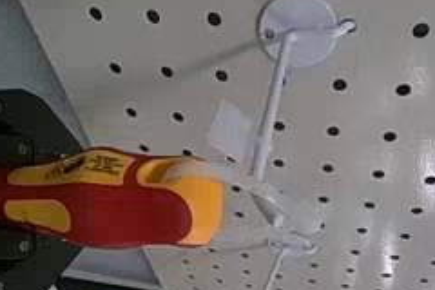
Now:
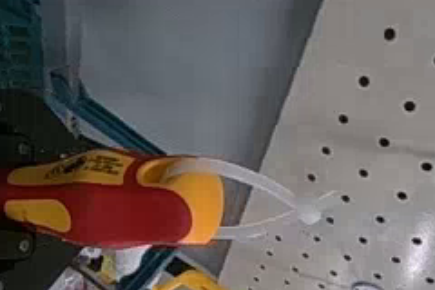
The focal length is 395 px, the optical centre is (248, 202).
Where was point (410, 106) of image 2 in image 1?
[154, 15]
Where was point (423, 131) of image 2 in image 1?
[187, 38]
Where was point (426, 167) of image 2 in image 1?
[222, 76]
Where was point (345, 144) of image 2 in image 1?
[139, 94]
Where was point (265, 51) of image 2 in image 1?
[27, 38]
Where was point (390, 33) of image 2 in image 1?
out of view
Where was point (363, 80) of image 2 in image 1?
[96, 13]
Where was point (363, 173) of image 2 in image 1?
[179, 116]
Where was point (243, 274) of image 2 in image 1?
[179, 277]
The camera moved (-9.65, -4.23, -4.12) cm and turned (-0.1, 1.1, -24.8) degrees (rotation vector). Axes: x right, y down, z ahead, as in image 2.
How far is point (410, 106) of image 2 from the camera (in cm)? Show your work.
Same point in image 1: (154, 15)
Lens distortion: small
Without the rotation = (154, 15) rotated by (0.1, -1.1, 24.8) degrees = (234, -10)
Disparity in x = 234 − 410 = -176 px
Pixels from centre = 234 − 248 = -14 px
Depth = (focal length × move right − pixels from centre × move ahead) ÷ disparity = (395 × (-9.65) − (-14) × (-4.12)) ÷ (-176) = (-3811.75 − 57.68) ÷ (-176) = -3869.43 ÷ (-176) = 22.0 cm
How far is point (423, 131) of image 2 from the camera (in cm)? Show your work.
Same point in image 1: (187, 38)
Lens distortion: small
Without the rotation = (187, 38) rotated by (0.1, -1.1, 24.8) degrees = (254, 25)
Disparity in x = 254 − 423 = -169 px
Pixels from centre = 254 − 248 = 6 px
Depth = (focal length × move right − pixels from centre × move ahead) ÷ disparity = (395 × (-9.65) − 6 × (-4.12)) ÷ (-169) = (-3811.75 − (-24.72)) ÷ (-169) = -3787.03 ÷ (-169) = 22.4 cm
